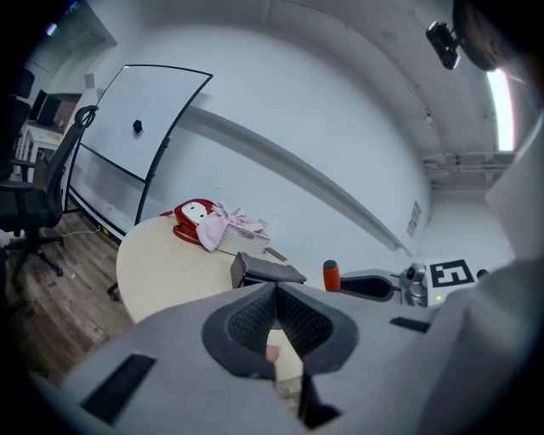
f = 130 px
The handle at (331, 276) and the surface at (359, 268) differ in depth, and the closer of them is the handle at (331, 276).
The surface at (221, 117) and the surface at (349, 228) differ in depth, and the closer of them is the surface at (221, 117).
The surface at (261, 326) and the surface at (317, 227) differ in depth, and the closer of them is the surface at (261, 326).
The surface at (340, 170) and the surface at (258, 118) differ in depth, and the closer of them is the surface at (258, 118).
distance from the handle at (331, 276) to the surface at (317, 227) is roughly 1113 millimetres
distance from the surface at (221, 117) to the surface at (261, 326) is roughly 1146 millimetres
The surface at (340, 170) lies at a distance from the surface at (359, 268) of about 1304 millimetres.
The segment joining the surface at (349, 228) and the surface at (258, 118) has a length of 1381 millimetres.
